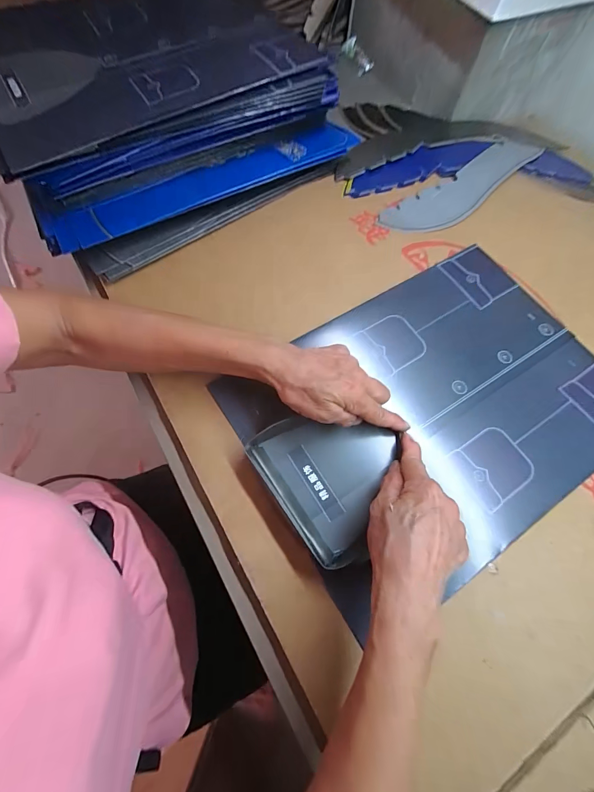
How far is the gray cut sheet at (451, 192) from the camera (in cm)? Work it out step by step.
Endpoints: (396, 230), (536, 147)
Actual size ~ 23.3 cm
Size in pixels = sqrt((536 - 396)**2 + (230 - 147)**2) = 163 px
Focal length ~ 330 px
Depth = focal length * actual size / size in pixels = 330 * 23.3 / 163 = 47.2 cm
